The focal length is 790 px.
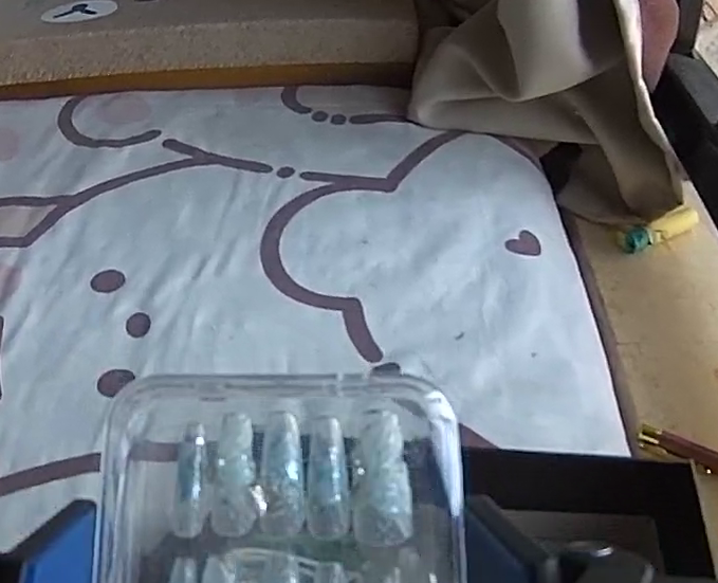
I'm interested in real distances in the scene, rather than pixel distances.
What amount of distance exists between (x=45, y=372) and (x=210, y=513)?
315 millimetres

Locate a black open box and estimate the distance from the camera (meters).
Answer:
[587,486], 0.321 meters

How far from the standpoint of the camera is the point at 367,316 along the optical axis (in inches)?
17.61

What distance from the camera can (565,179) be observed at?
24.67 inches

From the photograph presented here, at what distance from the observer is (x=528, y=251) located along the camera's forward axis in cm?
49.8

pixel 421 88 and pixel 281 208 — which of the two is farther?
pixel 421 88

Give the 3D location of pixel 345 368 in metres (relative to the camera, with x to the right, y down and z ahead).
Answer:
(-0.007, 0.041, 0.419)

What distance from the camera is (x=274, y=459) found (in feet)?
0.440

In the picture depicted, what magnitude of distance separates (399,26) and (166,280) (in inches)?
10.98

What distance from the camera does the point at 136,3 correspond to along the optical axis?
61.4cm

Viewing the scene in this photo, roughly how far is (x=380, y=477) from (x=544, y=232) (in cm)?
41.2

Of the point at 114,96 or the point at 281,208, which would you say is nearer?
the point at 281,208

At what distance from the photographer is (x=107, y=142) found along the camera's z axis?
1.874ft

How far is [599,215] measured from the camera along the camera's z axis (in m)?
0.602

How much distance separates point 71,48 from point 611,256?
45.6 cm

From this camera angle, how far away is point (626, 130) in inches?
22.00

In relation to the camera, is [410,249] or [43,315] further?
[410,249]

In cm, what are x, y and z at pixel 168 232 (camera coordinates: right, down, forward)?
(-12.2, -3.9, 49.6)
